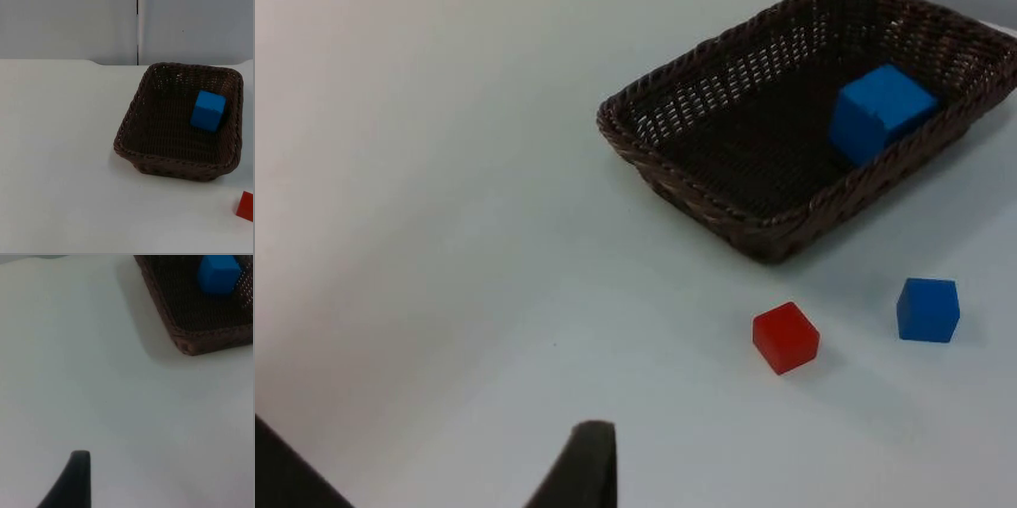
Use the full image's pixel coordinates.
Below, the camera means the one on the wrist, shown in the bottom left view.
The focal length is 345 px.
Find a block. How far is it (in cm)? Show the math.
Position in the image: (218, 274)
Endpoints: (198, 271), (239, 276)
Span in the image = sqrt((239 - 198)^2 + (276 - 271)^2) = 41 px
True span: about 7.0 cm
Distance from the camera = focal length * true span / span in the image = 345 * 7.0 / 41 = 58.9 cm
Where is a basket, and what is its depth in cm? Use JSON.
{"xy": [201, 345], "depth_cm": 48.9}
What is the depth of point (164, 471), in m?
0.417
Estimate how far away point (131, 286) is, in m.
0.659
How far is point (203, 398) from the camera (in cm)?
48.6
